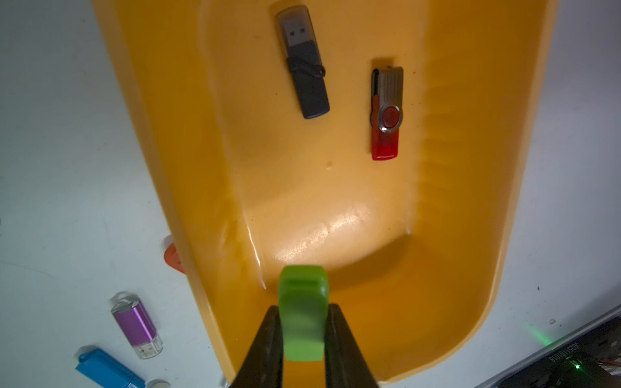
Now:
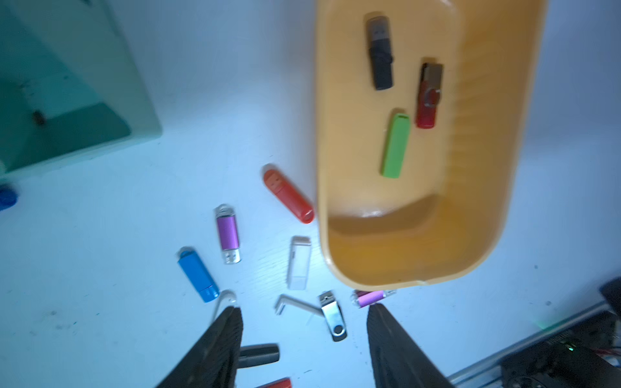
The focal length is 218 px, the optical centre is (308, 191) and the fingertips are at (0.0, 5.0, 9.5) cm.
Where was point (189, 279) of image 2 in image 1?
[97, 383]
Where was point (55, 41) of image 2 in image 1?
out of view
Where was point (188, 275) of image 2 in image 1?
[96, 381]
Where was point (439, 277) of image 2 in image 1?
[407, 370]
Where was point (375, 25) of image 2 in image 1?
[290, 20]
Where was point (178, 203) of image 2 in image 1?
[56, 301]
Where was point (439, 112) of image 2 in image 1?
[403, 135]
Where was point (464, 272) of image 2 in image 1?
[446, 356]
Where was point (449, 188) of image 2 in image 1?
[424, 229]
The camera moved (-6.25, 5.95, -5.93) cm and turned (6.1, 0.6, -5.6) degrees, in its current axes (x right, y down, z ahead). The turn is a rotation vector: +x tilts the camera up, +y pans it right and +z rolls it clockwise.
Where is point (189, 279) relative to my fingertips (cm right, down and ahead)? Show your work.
Same point in image 1: (97, 383)
Lens distortion: small
With the camera's turn undone = (97, 383) rotated by (-6.1, -0.6, 5.6) degrees = (49, 406)
Shift in x = 49 - 189 = -140 px
Pixels from centre = 49 - 308 = -259 px
Depth = (focal length × move right - pixels from centre × move ahead) / shift = (218 × (-6.25) - (-259) × (-5.93)) / (-140) = (-1362.5 - 1535.87) / (-140) = -2898.37 / (-140) = 20.7 cm
Right of the camera ≈ -11.3 cm
Down from the camera ≈ 7.8 cm
Offset = (right, down, depth) - fingertips = (-11.3, 7.8, 20.7) - (0.0, 5.0, 9.5) = (-11.3, 2.8, 11.2) cm
Would closing now pinch that exact spot? no
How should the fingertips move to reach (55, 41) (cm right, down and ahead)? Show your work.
Same point in image 1: out of view, so can't triangulate
Estimated depth ≈ 10.4 cm
Right of the camera ≈ -12.1 cm
Down from the camera ≈ -6.7 cm
Offset = (right, down, depth) - fingertips = (-12.1, -6.7, 10.4) - (0.0, 5.0, 9.5) = (-12.1, -11.7, 0.9) cm
Would closing now pinch that exact spot? no
